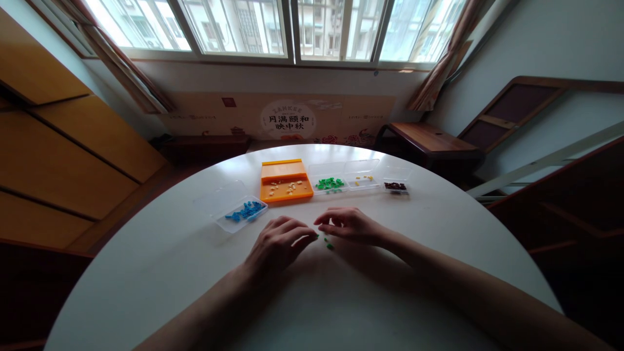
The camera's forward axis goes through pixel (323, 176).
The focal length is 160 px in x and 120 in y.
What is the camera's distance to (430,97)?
5.318 feet

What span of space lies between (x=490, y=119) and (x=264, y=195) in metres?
1.798

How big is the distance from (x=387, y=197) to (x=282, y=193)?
0.887ft

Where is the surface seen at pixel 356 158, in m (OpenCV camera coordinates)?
(0.571, -0.415, 2.688)

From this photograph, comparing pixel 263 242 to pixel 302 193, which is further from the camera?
pixel 302 193

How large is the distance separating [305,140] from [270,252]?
6.082 feet

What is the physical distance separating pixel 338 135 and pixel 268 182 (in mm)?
1692

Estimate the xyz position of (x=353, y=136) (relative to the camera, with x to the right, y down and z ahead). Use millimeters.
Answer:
(394, -673, 2012)

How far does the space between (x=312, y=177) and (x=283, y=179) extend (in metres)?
0.082

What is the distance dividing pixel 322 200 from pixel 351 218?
0.142 m

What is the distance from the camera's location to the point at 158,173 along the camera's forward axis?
1362 millimetres

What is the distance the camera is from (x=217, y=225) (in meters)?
0.314

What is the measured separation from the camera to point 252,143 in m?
1.774

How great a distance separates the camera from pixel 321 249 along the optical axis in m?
0.285

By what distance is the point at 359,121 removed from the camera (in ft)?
5.897

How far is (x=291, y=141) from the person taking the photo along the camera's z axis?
74.20 inches

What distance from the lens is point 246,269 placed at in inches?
8.46

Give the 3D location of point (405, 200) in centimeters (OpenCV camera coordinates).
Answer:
(20.8, 8.3, 39.5)

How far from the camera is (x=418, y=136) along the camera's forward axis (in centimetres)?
145.0
